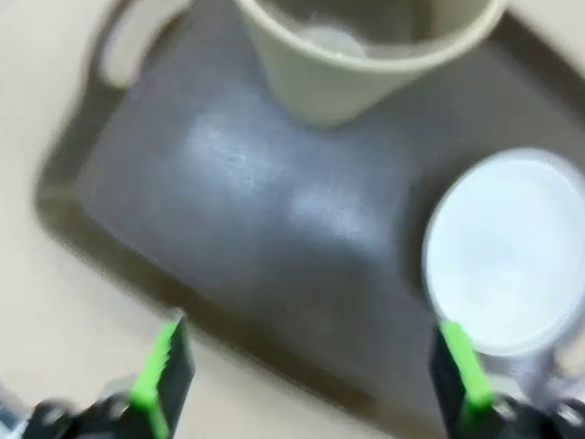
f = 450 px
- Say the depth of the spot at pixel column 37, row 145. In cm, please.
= 27.4
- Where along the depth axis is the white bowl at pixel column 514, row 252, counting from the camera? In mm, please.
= 250
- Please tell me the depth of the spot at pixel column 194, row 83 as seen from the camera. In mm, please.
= 270
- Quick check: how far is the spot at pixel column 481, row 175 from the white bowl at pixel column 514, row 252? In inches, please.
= 2.2
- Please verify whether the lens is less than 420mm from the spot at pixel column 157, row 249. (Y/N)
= Y
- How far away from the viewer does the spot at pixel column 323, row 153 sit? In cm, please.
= 27.6
